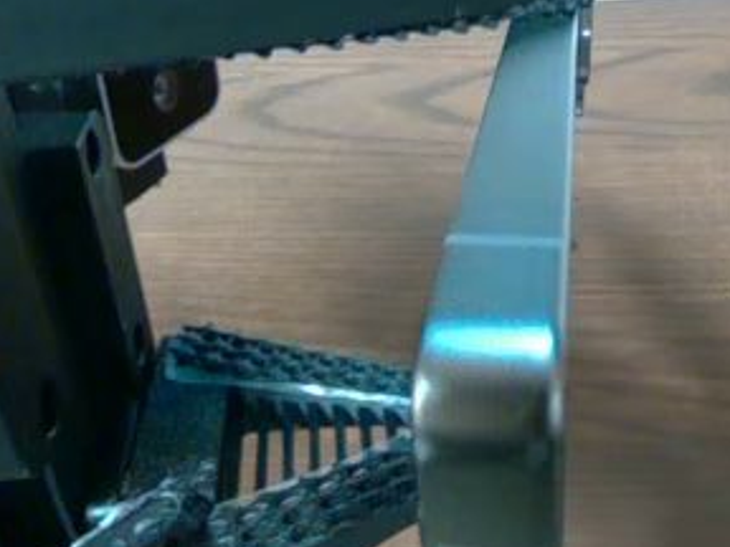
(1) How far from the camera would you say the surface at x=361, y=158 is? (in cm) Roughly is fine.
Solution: 53
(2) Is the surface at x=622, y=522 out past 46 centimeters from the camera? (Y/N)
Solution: N
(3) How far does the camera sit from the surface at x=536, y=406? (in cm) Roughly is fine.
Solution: 5
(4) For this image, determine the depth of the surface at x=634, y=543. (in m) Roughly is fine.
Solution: 0.33
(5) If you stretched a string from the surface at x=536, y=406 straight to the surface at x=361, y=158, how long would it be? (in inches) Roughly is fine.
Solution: 19
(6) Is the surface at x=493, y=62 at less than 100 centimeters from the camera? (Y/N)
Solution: Y
